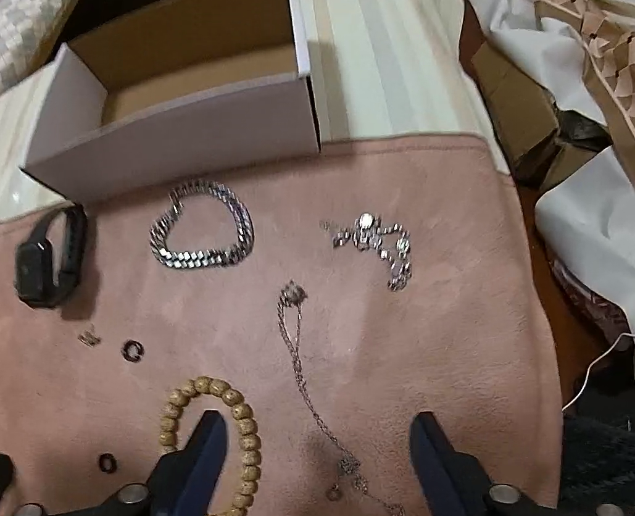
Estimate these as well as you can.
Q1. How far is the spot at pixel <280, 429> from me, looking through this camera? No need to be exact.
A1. Approx. 19 centimeters.

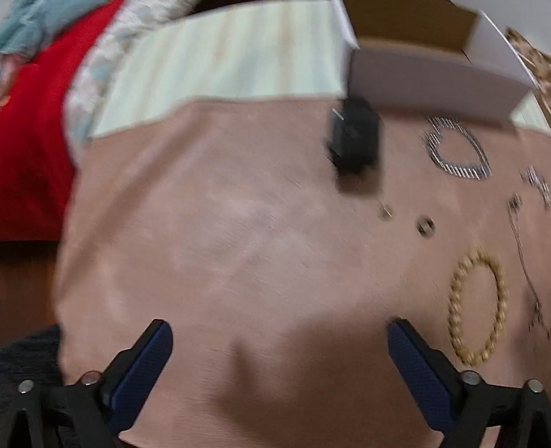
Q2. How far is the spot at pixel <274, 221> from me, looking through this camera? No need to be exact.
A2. Approx. 19 centimeters.

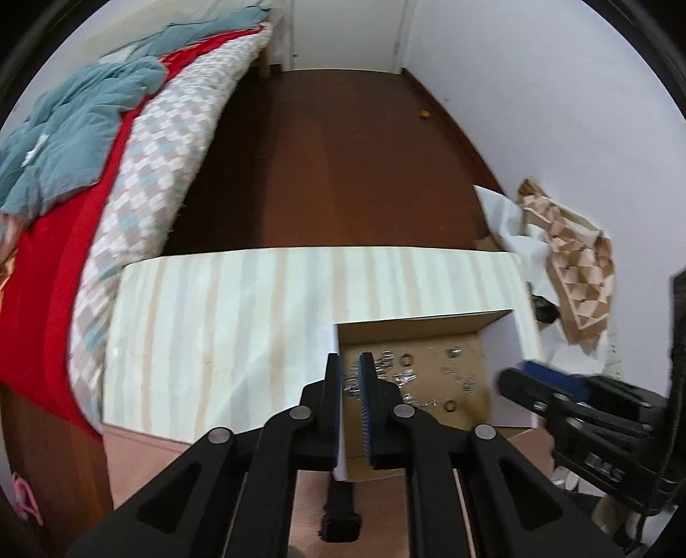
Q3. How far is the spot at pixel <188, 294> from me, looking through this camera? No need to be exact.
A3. Approx. 27 centimeters.

